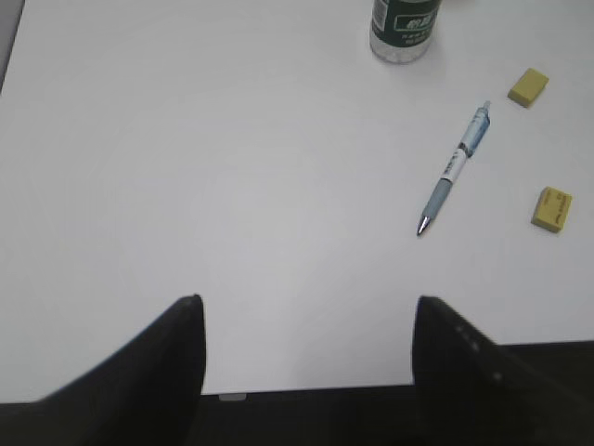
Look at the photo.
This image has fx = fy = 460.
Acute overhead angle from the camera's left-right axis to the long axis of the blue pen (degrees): 59°
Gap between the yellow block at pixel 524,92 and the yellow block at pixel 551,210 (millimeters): 85 millimeters
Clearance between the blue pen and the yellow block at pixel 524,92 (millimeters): 23 millimeters
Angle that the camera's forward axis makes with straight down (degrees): 22°
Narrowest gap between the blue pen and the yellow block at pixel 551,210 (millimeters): 63 millimeters
